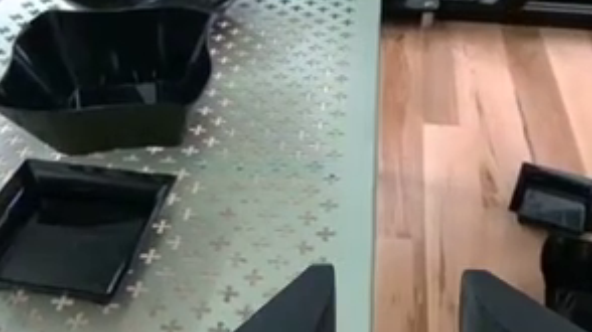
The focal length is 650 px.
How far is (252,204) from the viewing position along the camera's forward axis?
0.878ft

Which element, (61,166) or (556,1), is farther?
(556,1)

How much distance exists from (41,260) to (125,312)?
40 millimetres

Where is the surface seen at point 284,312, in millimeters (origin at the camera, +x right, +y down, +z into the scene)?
(-1, 19, 85)

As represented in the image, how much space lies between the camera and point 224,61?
36.0 centimetres

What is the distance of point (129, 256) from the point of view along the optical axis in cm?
24.3

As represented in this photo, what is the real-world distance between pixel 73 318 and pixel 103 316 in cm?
1.2

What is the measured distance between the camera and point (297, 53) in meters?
0.36

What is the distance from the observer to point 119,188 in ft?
0.86

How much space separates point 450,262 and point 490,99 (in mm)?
217

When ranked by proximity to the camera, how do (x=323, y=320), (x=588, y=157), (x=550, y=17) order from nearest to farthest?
(x=323, y=320)
(x=588, y=157)
(x=550, y=17)

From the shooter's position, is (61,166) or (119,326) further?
(61,166)

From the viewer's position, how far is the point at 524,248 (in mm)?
447

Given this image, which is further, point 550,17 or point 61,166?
point 550,17

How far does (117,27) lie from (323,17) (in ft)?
0.41

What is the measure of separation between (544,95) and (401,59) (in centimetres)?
14.5

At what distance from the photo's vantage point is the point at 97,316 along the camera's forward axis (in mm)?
232

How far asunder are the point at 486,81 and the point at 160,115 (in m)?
0.42

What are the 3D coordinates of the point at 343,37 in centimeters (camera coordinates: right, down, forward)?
(2.8, -7.4, 37.8)

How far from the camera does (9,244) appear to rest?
251mm

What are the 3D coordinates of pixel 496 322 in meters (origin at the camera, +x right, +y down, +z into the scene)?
(0.027, 0.021, 0.085)

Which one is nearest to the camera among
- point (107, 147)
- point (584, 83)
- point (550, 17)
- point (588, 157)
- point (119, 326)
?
point (119, 326)

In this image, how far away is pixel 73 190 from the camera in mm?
265
